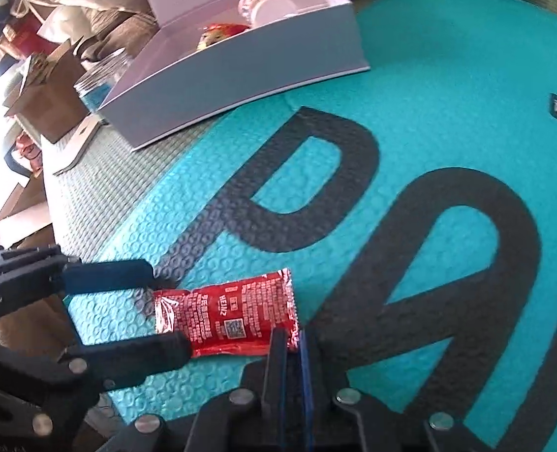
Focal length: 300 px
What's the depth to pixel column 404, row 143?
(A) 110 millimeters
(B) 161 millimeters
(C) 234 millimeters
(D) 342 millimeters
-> (B) 161 millimeters
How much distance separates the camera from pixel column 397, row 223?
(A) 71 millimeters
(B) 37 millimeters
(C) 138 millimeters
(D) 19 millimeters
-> (C) 138 millimeters
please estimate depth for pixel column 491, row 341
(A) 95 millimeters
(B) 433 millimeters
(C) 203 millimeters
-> (A) 95 millimeters
